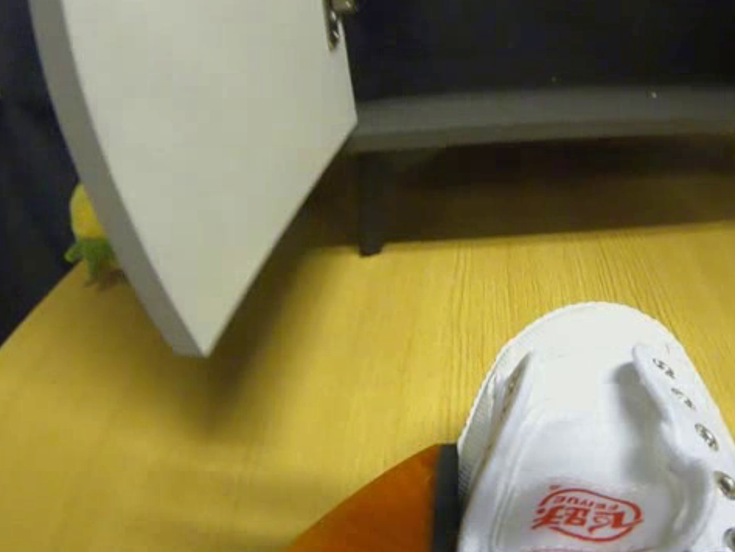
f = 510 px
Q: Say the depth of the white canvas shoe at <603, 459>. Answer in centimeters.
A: Maybe 10.5 cm.
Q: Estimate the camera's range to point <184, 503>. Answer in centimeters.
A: That's 25.8 cm.
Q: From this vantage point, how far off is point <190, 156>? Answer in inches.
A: About 6.3 in.
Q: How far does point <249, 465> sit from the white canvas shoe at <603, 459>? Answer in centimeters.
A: It's about 23.0 cm.
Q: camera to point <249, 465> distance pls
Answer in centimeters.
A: It's about 27.8 cm away.
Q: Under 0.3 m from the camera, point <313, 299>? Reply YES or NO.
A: NO
